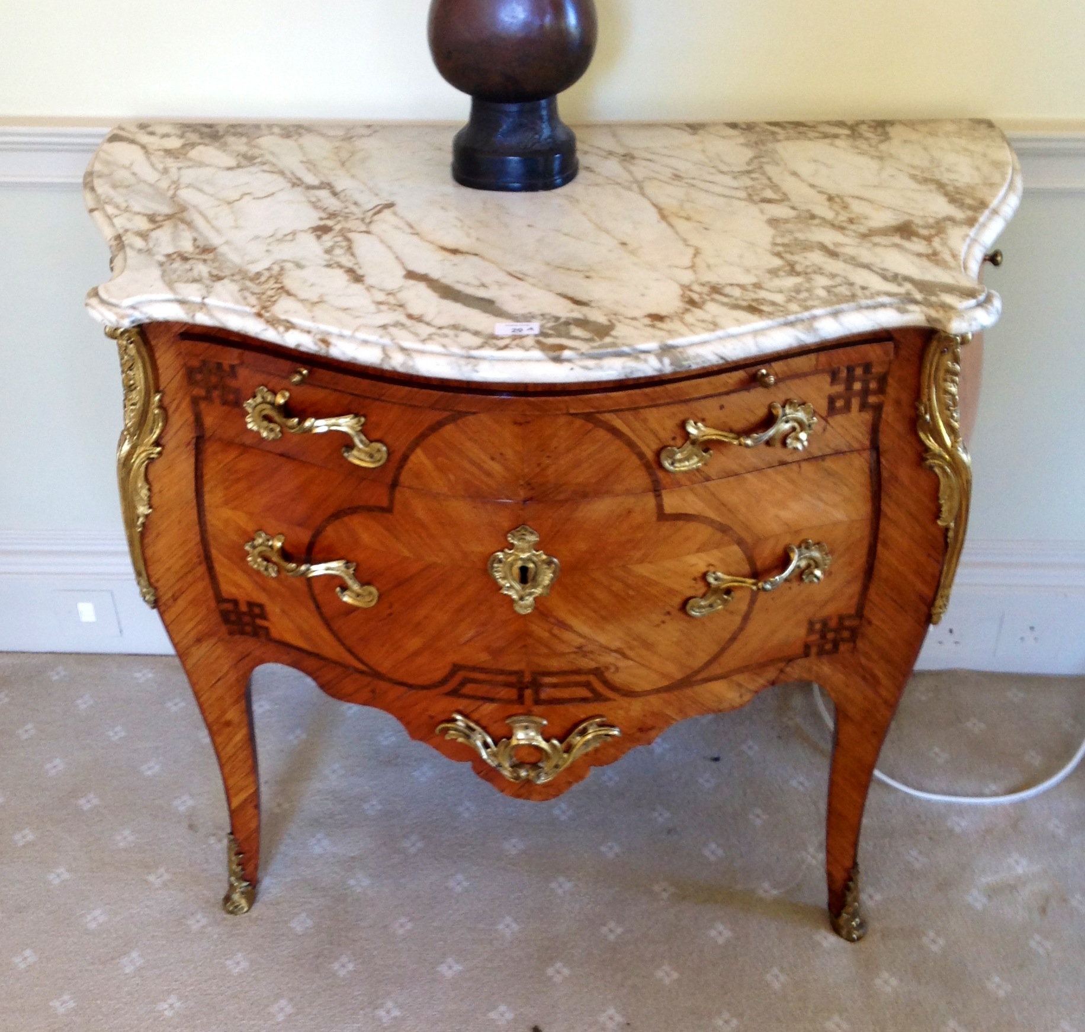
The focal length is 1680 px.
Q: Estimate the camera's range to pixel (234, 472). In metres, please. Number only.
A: 1.6
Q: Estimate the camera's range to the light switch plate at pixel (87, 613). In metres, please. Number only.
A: 2.3
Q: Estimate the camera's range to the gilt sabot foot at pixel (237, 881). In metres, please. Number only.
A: 1.9
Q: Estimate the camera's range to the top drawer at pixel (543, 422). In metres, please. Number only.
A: 1.5
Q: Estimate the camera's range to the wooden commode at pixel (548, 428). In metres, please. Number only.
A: 1.5
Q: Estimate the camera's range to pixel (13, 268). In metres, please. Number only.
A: 2.1
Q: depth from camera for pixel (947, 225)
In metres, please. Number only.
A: 1.6
